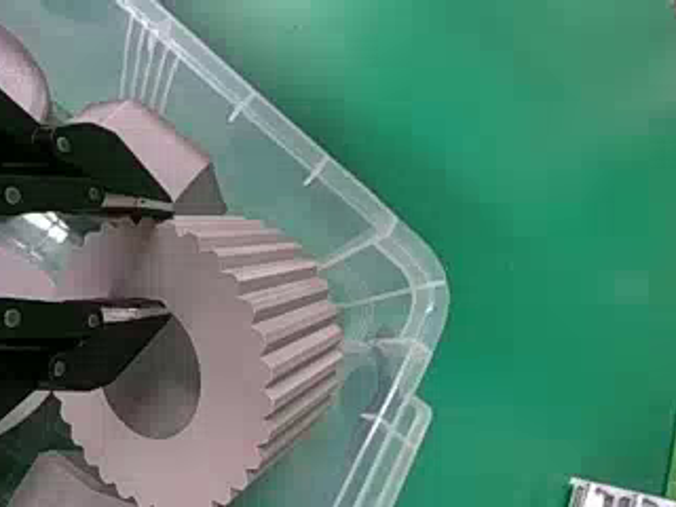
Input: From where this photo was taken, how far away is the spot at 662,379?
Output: 21.5 in
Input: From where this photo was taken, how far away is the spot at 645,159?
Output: 25.3 in
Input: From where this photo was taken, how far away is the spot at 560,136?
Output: 22.3 in
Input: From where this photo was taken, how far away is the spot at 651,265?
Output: 23.3 in
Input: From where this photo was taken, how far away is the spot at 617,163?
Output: 24.0 in
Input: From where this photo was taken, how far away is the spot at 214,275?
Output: 5.8 in
